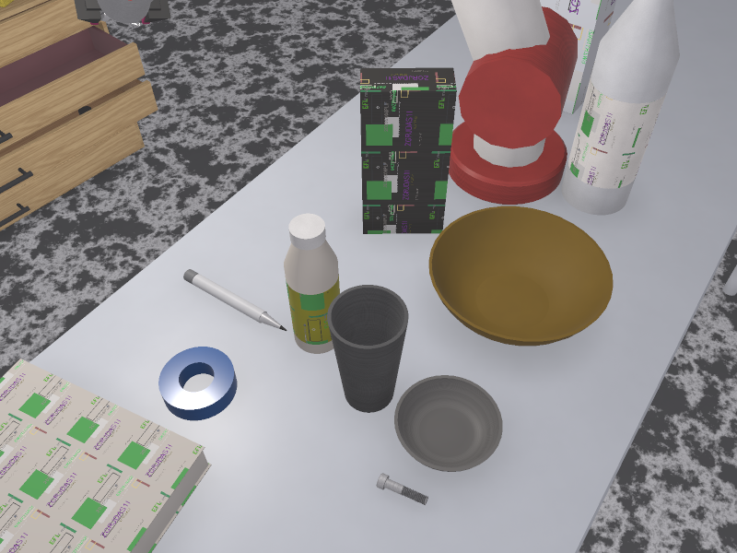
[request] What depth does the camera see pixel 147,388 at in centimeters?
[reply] 63.9
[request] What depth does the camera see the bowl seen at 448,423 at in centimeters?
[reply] 60.7
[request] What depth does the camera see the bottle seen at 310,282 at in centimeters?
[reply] 58.5
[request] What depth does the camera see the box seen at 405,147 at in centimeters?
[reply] 67.9
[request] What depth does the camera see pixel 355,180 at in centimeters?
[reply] 83.1
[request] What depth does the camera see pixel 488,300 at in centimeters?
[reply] 69.9
